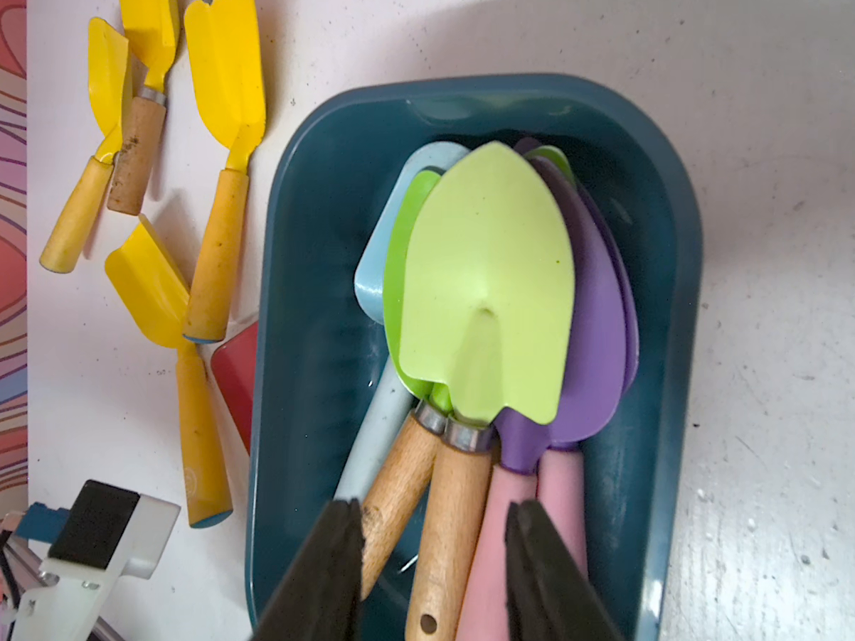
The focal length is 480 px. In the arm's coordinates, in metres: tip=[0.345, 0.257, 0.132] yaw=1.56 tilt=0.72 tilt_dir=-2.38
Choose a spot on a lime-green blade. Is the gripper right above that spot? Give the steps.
Lime-green blade: pixel (491, 259)
Where the gripper would land: (580, 412)
Gap right in the picture ~ -0.031 m
Gap up in the picture ~ 0.053 m
Picture right, in the arm's axes = (cos(yaw), sin(yaw)) = (cos(1.56), sin(1.56)) = (0.011, 1.000)
Picture up, in the arm's axes = (-sin(yaw), cos(yaw)) = (-1.000, 0.011)
Move = gap right * picture right + gap up * picture up = -0.031 * (0.011, 1.000) + 0.053 * (-1.000, 0.011) = (-0.053, -0.030) m
Target = tip + move = (0.345, 0.257) + (-0.053, -0.030) = (0.292, 0.227) m
Distance to move = sqrt((-0.053)**2 + (-0.030)**2) = 0.061 m
Lined up (within 0.02 m)? 0.061 >= 0.02, so no
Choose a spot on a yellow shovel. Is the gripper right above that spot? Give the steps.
Yellow shovel: pixel (140, 268)
Where the gripper would land: (580, 412)
Gap right in the picture ~ -0.334 m
Gap up in the picture ~ 0.048 m
Picture right, in the arm's axes = (cos(yaw), sin(yaw)) = (cos(1.56), sin(1.56)) = (0.011, 1.000)
Picture up, in the arm's axes = (-sin(yaw), cos(yaw)) = (-1.000, 0.011)
Move = gap right * picture right + gap up * picture up = -0.334 * (0.011, 1.000) + 0.048 * (-1.000, 0.011) = (-0.052, -0.333) m
Target = tip + move = (0.345, 0.257) + (-0.052, -0.333) = (0.293, -0.076) m
Distance to move = sqrt((-0.052)**2 + (-0.333)**2) = 0.337 m
Lined up (within 0.02 m)? 0.337 >= 0.02, so no
